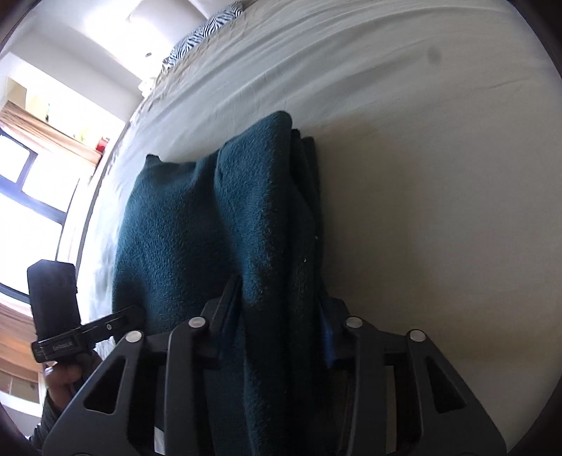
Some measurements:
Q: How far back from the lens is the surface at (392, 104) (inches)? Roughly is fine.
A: about 6 inches
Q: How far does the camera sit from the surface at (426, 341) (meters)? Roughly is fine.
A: about 0.06 meters
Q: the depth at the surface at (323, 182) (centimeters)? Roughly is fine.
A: about 16 centimeters
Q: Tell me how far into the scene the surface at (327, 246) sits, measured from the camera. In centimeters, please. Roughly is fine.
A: about 14 centimeters
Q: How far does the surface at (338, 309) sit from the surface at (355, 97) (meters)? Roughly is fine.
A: about 0.18 meters
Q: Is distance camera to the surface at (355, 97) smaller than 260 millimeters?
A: yes
